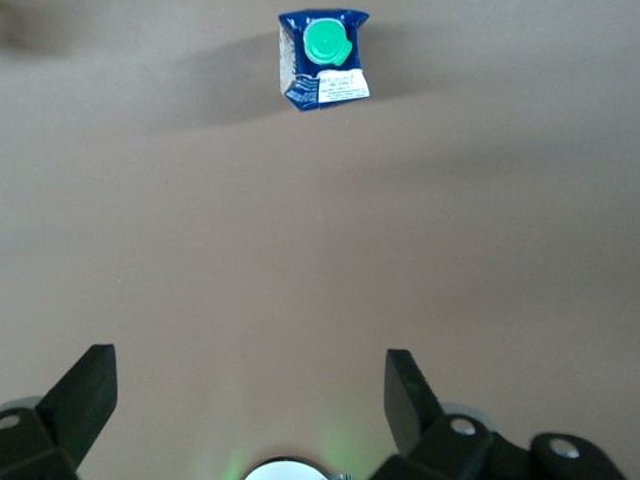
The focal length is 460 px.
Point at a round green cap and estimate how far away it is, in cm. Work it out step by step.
Location: (325, 37)
Endpoints: (304, 41), (350, 41)
Span in pixels = 350 − 304 = 46 px
True span ≈ 3.3 cm
Depth = focal length × true span ÷ span in pixels = 460 × 3.3 ÷ 46 = 33.0 cm
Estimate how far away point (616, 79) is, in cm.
52.7
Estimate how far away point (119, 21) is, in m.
0.52
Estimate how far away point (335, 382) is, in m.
0.65
